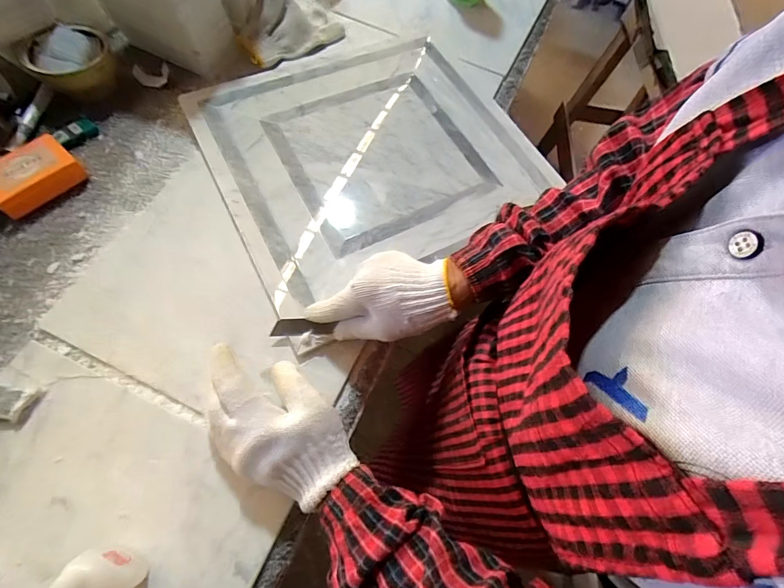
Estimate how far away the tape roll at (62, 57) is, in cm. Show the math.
Opposite edges: (20, 60), (116, 60)
True size ≈ 13.2 cm
Size in the image = 116 - 20 = 96 px
Focal length ≈ 390 px
Depth = focal length * true size / size in the image = 390 * 13.2 / 96 = 53.6 cm
